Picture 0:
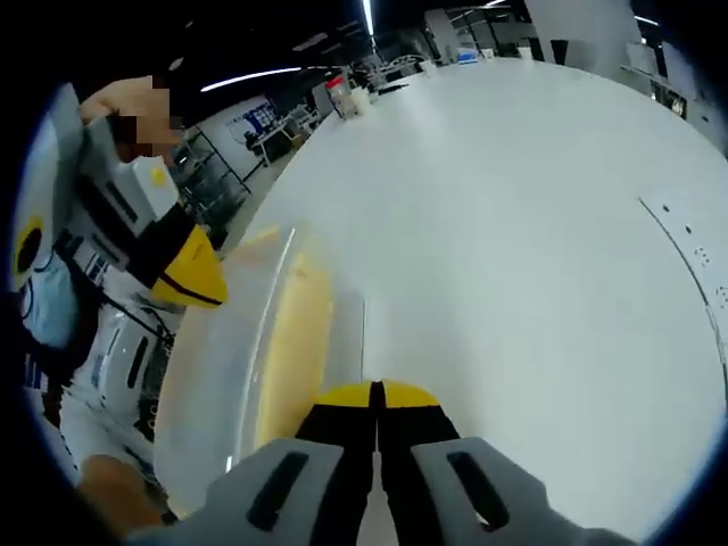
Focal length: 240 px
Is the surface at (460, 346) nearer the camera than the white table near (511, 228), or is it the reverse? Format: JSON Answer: {"answer": "surface at (460, 346)"}
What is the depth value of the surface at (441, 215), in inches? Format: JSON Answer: {"answer_in": 7.7}
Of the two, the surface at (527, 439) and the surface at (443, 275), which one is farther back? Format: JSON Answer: {"answer": "surface at (443, 275)"}
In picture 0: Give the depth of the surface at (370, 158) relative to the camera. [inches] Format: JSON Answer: {"answer_in": 13.2}
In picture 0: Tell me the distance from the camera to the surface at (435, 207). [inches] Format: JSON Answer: {"answer_in": 8.1}
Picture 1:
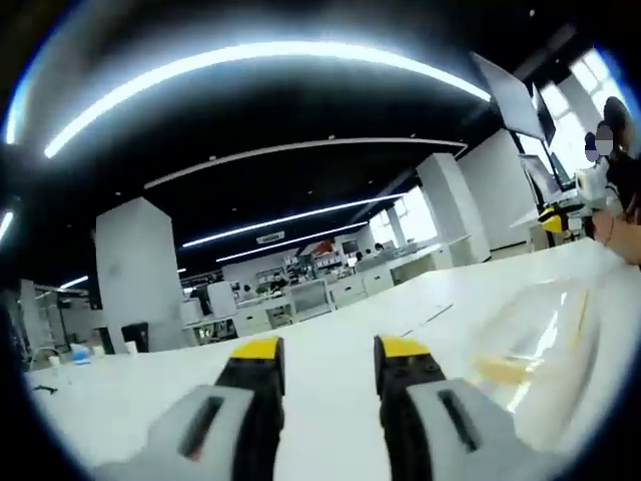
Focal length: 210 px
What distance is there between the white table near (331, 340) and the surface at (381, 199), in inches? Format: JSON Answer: {"answer_in": 199.2}
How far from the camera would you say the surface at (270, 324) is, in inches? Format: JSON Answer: {"answer_in": 86.0}
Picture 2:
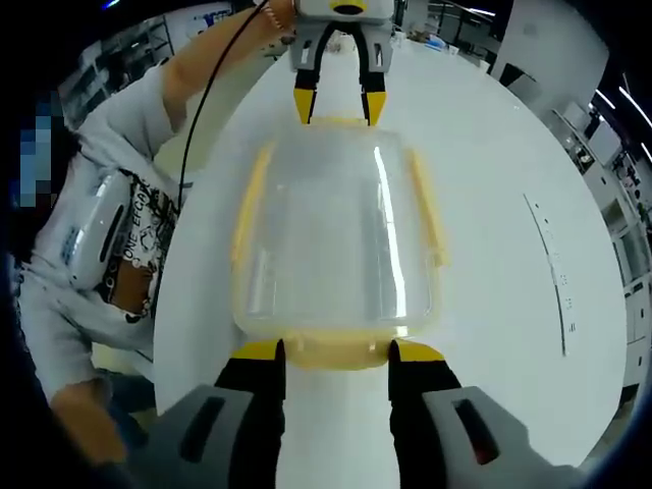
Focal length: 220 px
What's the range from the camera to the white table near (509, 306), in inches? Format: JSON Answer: {"answer_in": 7.5}
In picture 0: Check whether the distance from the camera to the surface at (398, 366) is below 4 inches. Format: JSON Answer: {"answer": false}
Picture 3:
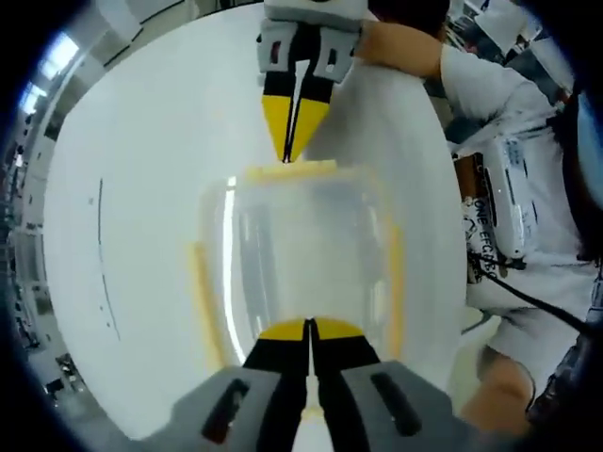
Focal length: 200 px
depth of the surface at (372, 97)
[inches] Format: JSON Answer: {"answer_in": 8.4}
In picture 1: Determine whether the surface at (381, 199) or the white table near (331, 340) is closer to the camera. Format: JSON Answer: {"answer": "white table near (331, 340)"}
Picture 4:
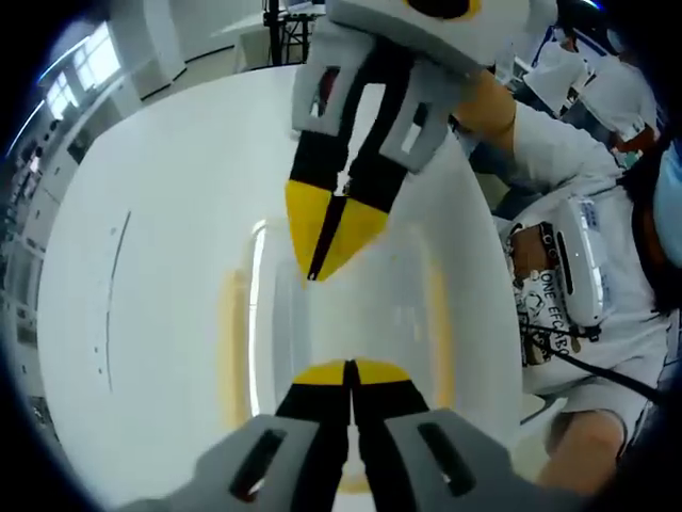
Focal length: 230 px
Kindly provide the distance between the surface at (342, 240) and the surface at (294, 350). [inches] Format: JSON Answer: {"answer_in": 5.5}
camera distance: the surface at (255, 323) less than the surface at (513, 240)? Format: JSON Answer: {"answer": true}
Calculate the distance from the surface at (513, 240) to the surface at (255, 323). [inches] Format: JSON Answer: {"answer_in": 14.2}
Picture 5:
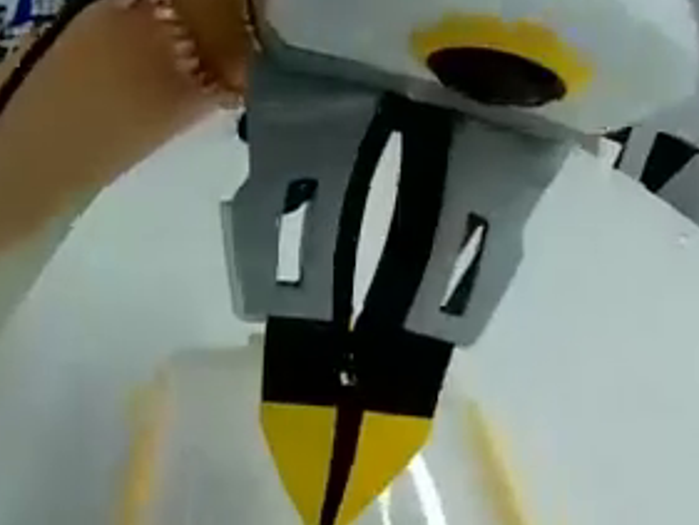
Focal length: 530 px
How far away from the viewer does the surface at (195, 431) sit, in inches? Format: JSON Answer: {"answer_in": 11.0}
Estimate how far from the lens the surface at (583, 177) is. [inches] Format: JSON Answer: {"answer_in": 45.5}
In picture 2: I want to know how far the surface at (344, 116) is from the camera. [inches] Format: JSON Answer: {"answer_in": 12.8}
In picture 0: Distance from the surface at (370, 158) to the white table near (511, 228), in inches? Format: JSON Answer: {"answer_in": 10.0}
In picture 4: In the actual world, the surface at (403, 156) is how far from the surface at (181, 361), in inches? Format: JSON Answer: {"answer_in": 10.8}
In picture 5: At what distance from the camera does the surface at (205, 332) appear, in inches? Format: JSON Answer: {"answer_in": 14.4}
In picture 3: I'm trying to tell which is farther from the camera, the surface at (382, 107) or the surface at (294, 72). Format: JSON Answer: {"answer": "surface at (382, 107)"}
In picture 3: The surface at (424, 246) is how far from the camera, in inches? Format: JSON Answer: {"answer_in": 7.9}
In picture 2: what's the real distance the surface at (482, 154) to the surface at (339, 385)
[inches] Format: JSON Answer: {"answer_in": 16.8}
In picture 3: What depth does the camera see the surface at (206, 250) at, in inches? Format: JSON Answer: {"answer_in": 7.9}
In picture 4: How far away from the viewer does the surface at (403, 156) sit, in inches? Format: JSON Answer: {"answer_in": 3.7}
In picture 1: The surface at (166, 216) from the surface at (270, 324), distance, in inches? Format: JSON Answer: {"answer_in": 100.6}
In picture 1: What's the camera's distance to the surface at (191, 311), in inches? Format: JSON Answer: {"answer_in": 79.8}
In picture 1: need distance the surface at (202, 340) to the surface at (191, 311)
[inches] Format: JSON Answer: {"answer_in": 25.2}
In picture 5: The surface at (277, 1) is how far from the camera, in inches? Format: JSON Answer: {"answer_in": 3.3}
